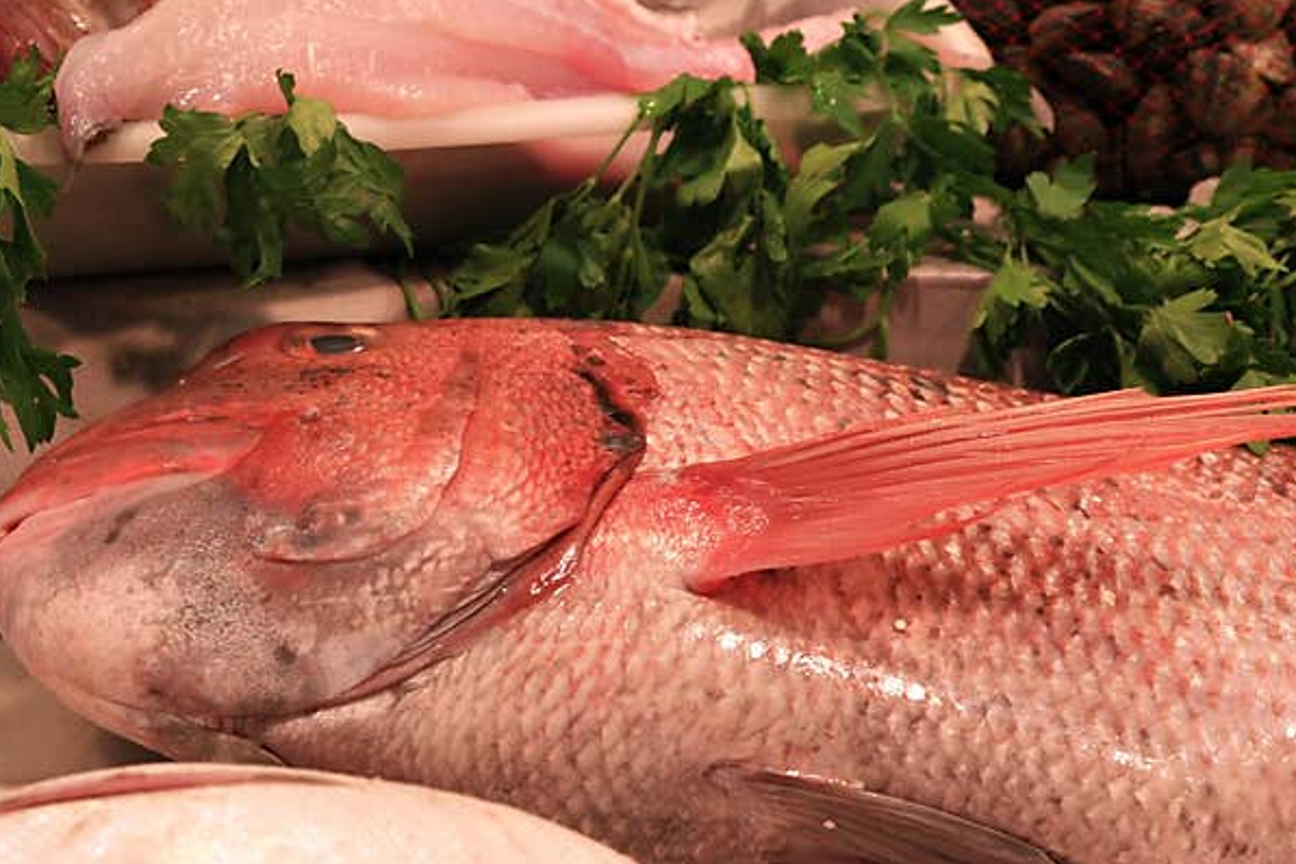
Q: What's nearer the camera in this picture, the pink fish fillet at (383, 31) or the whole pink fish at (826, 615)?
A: the whole pink fish
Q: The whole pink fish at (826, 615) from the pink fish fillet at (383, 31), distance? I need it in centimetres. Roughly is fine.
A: 24 cm
